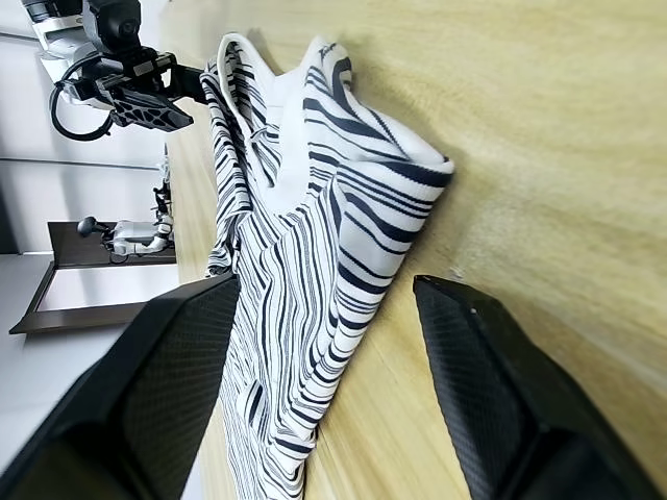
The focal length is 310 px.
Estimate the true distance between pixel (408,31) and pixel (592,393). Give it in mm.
Approximately 117 mm.
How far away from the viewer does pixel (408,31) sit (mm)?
Looks like 105 mm.
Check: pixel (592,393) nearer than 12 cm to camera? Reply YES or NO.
YES
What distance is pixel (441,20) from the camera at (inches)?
Around 3.7 in.
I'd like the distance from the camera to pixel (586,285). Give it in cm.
6.9 cm from the camera.
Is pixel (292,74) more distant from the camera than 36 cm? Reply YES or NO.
NO
